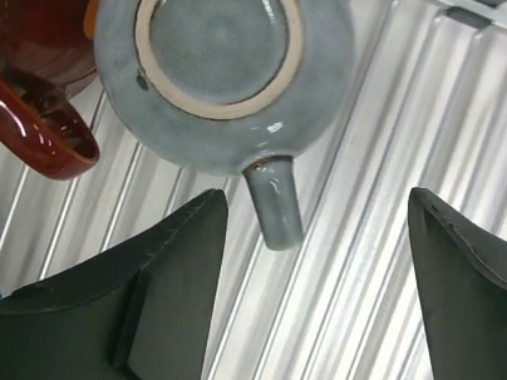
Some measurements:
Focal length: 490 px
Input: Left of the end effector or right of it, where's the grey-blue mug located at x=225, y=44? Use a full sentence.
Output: To center on the grey-blue mug located at x=225, y=44, the arm must translate left.
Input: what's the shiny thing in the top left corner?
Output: a reddish-brown glazed piece with a handle
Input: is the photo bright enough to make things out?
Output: yes, it's well lit
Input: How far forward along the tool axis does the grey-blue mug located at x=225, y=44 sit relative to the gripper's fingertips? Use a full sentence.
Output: The remaining forward travel before the fingers are even with the grey-blue mug located at x=225, y=44 is 42 millimetres.
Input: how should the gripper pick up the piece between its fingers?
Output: close gently on the sticking-out handle and lift slowly, since the glazed ceramic could chip.
